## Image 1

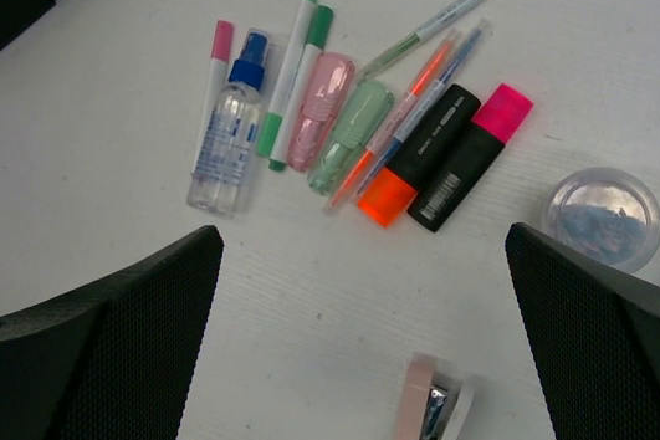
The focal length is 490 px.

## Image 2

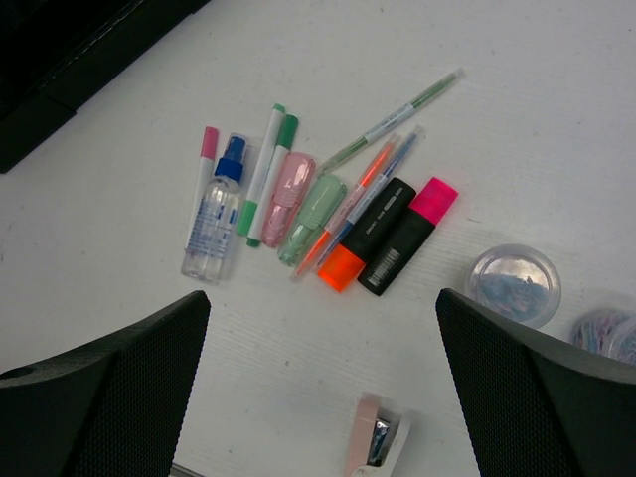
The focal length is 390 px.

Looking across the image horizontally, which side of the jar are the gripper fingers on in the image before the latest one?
left
